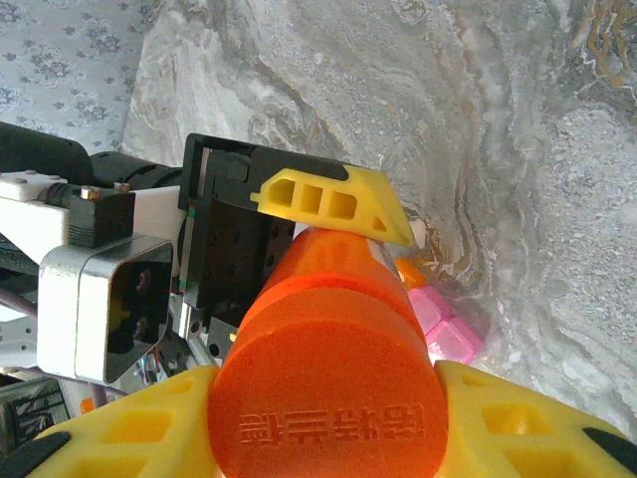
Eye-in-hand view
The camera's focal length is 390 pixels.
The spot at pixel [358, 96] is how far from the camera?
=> Approx. 31.7 cm.
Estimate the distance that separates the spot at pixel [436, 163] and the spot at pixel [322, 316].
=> Approx. 22.6 cm.
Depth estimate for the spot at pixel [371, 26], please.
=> Approx. 30.4 cm.
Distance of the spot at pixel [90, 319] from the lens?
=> Approx. 11.3 cm.
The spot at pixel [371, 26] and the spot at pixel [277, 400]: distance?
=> Approx. 30.7 cm.
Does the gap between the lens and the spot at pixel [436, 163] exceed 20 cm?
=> Yep.
